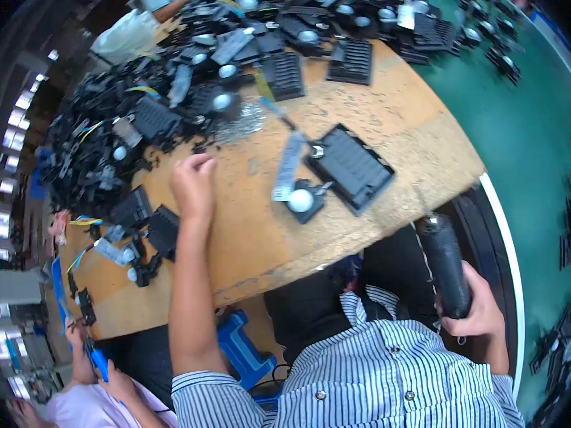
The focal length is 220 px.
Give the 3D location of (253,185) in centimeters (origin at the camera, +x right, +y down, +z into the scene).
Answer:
(-4.6, -4.1, 31.5)

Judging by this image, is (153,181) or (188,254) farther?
(153,181)

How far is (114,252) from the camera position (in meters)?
0.316

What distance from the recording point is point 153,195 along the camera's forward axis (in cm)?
37.1

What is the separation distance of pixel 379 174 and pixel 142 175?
43.5 cm

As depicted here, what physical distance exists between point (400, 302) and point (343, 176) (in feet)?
0.802

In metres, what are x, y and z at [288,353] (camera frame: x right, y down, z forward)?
(0.008, 0.286, 0.386)

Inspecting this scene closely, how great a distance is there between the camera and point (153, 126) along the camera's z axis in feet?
1.114

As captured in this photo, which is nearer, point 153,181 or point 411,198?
point 411,198

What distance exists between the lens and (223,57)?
28.4 cm

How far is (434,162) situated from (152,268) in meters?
0.464

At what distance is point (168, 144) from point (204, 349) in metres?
0.361

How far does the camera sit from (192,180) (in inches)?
10.90

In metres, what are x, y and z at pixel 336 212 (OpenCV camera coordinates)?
(0.066, -0.002, 0.277)

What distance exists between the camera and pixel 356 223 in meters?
0.265

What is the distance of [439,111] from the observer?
24.6 cm

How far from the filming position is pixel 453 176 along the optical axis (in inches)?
9.18

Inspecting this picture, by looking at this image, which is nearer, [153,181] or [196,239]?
[196,239]

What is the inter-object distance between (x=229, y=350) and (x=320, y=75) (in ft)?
3.381

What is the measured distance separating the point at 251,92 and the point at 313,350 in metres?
0.451

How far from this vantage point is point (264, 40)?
28.8 centimetres
